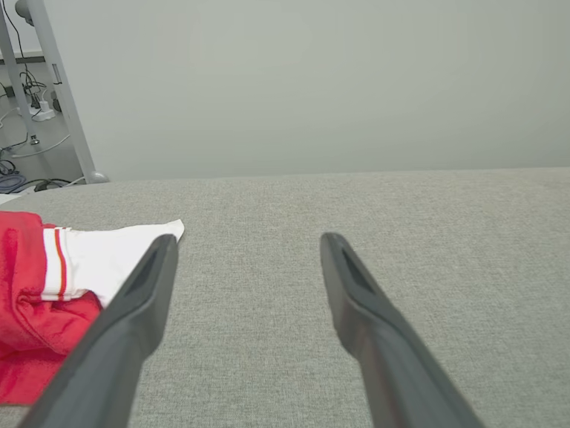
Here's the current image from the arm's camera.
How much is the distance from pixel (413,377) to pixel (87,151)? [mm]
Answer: Around 747 mm.
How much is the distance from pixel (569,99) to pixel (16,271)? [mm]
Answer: Around 837 mm.
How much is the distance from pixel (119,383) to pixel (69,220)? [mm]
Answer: Around 371 mm.
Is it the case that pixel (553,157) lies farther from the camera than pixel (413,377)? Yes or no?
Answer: Yes.
